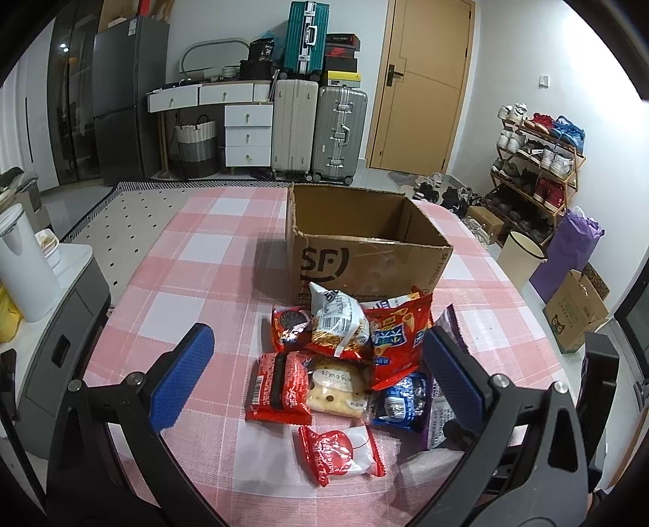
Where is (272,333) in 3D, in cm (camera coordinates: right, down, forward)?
(-5.9, 10.2, 30.6)

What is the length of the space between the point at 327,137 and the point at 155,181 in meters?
1.702

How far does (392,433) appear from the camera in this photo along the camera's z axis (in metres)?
0.228

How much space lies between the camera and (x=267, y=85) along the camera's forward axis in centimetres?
171.6

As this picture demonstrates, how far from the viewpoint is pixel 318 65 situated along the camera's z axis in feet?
5.524

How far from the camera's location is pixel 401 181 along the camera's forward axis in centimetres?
270.4

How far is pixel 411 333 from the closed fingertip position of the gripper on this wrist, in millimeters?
170

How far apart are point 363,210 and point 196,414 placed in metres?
0.457

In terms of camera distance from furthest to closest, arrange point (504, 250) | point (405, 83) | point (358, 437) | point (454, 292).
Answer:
point (405, 83), point (504, 250), point (454, 292), point (358, 437)

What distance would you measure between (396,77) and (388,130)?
2.239 ft

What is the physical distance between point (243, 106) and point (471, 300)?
7.007 ft

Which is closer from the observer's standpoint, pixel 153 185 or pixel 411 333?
pixel 411 333

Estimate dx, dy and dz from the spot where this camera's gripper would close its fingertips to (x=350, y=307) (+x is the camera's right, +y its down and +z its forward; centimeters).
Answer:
(3.8, 2.8, 16.1)

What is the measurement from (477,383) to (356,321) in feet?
0.714

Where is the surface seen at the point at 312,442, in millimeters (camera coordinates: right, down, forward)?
(-6, 187, 197)

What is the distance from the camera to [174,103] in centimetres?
159.6

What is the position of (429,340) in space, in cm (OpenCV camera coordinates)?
(5.2, 4.0, 10.3)

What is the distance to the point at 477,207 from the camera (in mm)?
1908

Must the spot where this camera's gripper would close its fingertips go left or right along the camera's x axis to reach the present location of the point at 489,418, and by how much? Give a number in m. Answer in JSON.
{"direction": "right", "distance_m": 0.052}

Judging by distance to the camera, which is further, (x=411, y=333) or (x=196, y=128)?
(x=196, y=128)

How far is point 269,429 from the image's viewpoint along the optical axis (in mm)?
226

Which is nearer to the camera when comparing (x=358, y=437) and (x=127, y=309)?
(x=358, y=437)

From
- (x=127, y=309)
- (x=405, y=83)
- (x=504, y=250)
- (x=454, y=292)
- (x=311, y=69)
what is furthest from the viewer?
(x=405, y=83)

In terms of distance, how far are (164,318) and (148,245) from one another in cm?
124.6

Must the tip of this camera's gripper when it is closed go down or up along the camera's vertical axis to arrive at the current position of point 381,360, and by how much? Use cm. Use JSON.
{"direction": "down", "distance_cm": 8.0}

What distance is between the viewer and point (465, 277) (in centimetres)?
49.5

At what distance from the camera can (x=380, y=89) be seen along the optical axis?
2332mm
